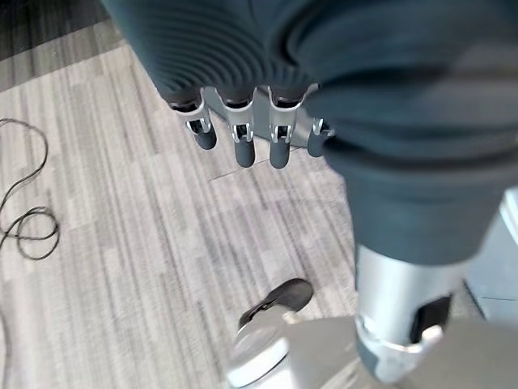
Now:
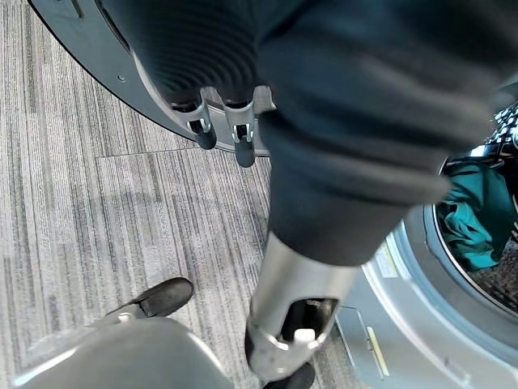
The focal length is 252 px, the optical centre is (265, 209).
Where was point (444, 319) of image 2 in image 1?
out of view
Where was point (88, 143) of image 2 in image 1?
[201, 169]
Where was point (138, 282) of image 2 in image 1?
[262, 285]
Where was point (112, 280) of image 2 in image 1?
[241, 285]
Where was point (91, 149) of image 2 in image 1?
[204, 174]
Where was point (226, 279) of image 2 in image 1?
[343, 277]
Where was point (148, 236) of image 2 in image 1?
[263, 242]
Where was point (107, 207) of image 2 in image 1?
[225, 222]
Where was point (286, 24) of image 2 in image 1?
on the gripper
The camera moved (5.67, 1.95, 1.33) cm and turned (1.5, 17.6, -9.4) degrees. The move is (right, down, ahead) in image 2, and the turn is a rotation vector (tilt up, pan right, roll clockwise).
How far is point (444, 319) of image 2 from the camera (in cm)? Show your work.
In image 1: out of view, so can't triangulate
Depth by eye ~ 33.0 cm
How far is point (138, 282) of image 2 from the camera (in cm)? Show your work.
In image 1: (262, 285)
Lens distortion: small
With the camera's turn undone = (262, 285) rotated by (-1.5, -17.6, 9.4) degrees = (167, 289)
Shift in x = 167 - 138 = 29 px
Pixels from centre = 167 - 265 = -98 px
Depth = (focal length * move right - pixels from centre * move ahead) / shift = (252 * 5.67 - (-98) * 1.33) / 29 = (1428.84 - (-130.34)) / 29 = 1559.18 / 29 = 53.8 cm
